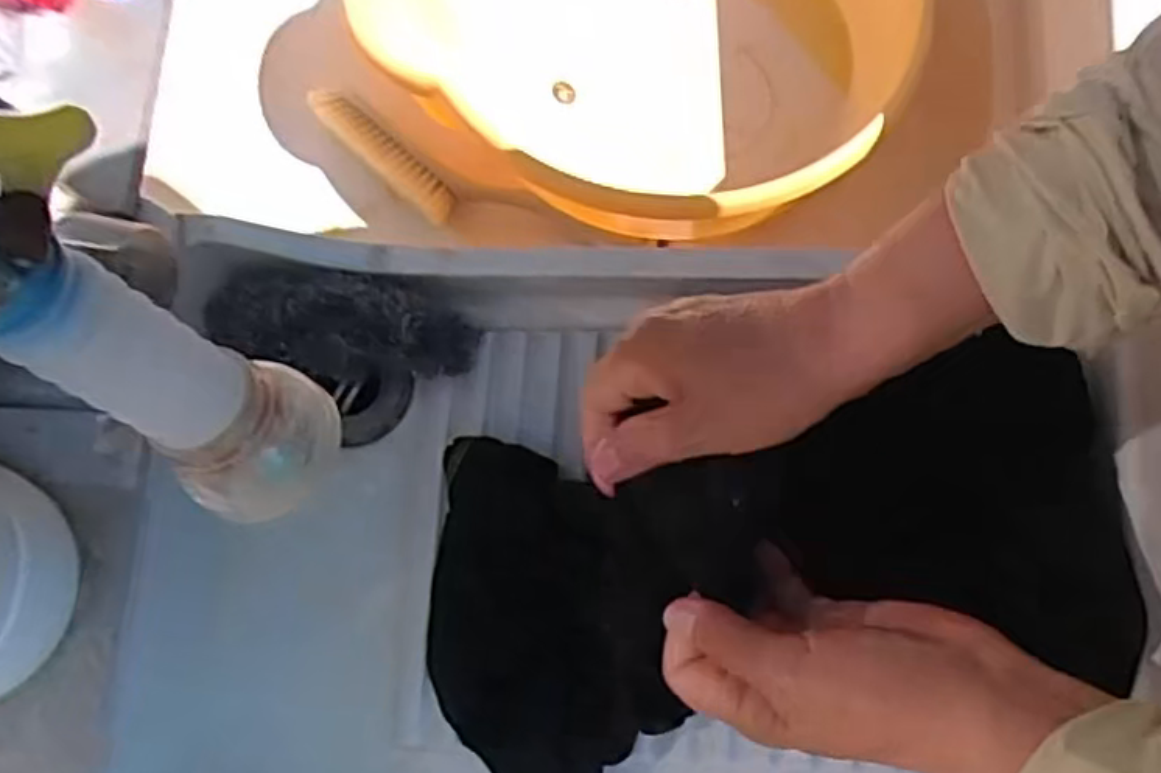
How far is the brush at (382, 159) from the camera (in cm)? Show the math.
Edge pixels: (313, 91), (451, 220)
Physical span parallel to the image plane ≈ 12.5 cm
Span in the image = √((451 - 313)² + (220 - 91)²) = 189 px
Focal length ≈ 960 px
Distance = focal length · physical span / span in the image = 960 · 12.5 / 189 = 63.5 cm
